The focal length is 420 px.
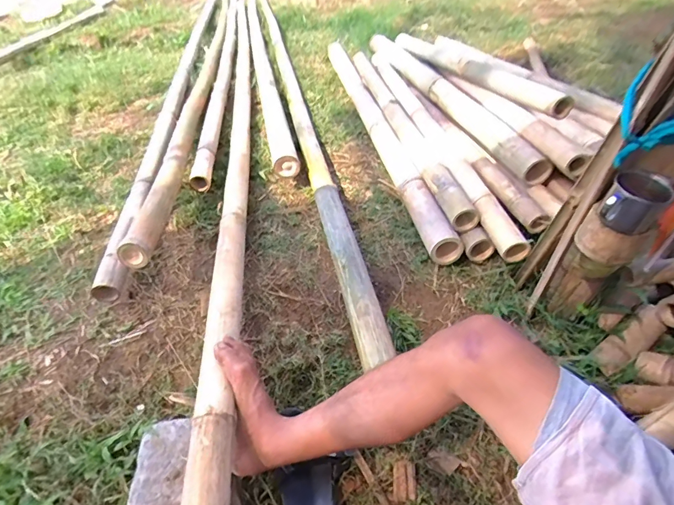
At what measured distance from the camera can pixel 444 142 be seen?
1.257 meters

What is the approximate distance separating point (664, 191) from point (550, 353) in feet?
1.252

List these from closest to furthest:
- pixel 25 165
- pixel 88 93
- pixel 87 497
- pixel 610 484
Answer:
1. pixel 610 484
2. pixel 87 497
3. pixel 25 165
4. pixel 88 93

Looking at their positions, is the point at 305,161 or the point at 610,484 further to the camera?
the point at 305,161

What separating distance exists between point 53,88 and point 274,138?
1.580 meters

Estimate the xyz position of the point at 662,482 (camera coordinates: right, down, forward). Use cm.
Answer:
(33.4, 23.6, 42.6)

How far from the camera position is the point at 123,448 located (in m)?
0.800

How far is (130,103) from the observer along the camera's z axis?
204.2cm

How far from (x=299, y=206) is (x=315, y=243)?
179mm

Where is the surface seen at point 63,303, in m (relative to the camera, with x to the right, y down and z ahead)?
(-0.688, 0.129, 1.043)

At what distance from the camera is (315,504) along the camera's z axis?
73.2 centimetres

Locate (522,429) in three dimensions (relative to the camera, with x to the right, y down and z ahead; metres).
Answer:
(0.223, 0.213, 0.499)

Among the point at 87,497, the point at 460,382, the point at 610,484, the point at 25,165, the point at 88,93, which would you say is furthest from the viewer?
the point at 88,93

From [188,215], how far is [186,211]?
23 millimetres

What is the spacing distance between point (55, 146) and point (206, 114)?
24.96 inches

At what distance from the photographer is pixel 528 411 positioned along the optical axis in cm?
49.2

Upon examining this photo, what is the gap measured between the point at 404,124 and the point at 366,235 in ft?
1.632

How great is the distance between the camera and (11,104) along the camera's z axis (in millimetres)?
2085

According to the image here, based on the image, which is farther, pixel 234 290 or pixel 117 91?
pixel 117 91

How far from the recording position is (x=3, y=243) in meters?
1.243

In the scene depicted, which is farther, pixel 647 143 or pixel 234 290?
pixel 234 290

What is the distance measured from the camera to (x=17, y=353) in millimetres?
946

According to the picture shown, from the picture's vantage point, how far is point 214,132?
155.3 cm
